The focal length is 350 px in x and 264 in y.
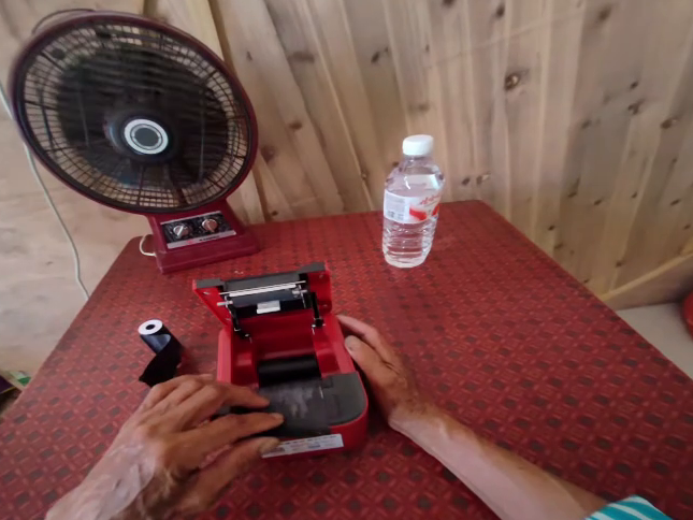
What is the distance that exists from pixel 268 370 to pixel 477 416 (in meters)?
0.212

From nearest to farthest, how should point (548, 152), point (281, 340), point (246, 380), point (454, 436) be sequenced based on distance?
point (454, 436)
point (246, 380)
point (281, 340)
point (548, 152)

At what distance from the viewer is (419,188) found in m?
0.438

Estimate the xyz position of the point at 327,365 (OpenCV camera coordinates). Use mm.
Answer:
(-19, 130, 308)

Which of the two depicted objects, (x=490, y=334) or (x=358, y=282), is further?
(x=358, y=282)

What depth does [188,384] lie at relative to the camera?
0.212 meters

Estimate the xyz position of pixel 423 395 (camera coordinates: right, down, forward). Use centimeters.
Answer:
(6.6, 15.6, 29.3)

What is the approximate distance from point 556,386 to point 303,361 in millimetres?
257

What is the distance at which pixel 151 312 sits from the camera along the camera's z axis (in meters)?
0.473

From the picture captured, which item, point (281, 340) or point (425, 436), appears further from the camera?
point (281, 340)

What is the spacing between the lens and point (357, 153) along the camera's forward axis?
30.93 inches

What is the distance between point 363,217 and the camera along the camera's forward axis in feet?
2.310

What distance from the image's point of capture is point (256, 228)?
68.9 cm

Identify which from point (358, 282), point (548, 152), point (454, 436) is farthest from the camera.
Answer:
point (548, 152)

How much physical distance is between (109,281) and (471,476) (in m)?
0.615

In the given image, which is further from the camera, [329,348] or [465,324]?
[465,324]

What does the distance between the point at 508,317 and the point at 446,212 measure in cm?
32.4

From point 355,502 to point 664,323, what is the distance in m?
1.630

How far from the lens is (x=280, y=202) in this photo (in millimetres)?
810

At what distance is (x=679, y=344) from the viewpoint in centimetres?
138.1

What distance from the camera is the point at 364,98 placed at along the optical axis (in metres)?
0.733

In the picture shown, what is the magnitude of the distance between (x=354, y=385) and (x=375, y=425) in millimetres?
107

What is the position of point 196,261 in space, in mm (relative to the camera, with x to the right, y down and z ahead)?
(-266, 2, 583)
